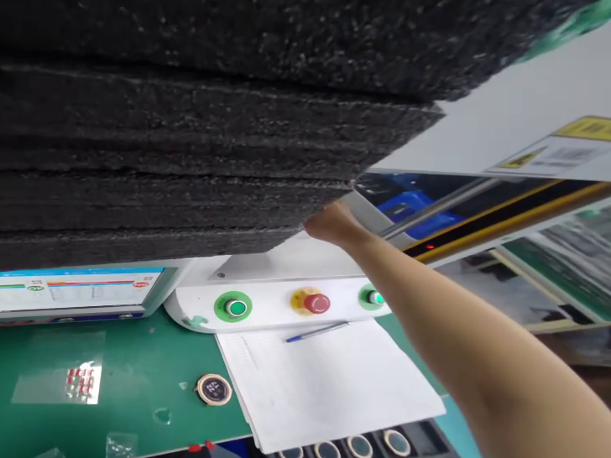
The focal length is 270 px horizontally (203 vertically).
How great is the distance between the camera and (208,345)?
374 mm

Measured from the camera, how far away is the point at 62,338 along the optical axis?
9.68 inches

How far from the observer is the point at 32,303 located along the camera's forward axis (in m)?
0.184

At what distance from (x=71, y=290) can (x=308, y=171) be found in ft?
0.778

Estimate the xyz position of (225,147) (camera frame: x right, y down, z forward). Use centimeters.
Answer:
(-2.4, -3.7, 9.6)

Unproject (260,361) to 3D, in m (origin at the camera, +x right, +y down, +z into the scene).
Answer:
(-0.048, 0.256, 0.407)

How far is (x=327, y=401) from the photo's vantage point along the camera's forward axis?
0.419 metres

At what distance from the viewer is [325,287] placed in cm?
52.7

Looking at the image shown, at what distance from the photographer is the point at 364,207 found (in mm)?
666

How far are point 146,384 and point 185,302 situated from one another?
149 mm

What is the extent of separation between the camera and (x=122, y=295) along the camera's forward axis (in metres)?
0.242

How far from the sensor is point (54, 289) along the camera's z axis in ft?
0.591

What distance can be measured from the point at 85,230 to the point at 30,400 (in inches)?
13.10

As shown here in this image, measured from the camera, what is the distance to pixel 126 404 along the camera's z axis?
247mm

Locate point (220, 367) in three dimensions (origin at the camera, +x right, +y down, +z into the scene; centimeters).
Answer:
(-9.4, 25.5, 36.1)

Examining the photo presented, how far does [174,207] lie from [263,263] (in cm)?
33.6

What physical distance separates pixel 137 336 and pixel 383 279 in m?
0.309
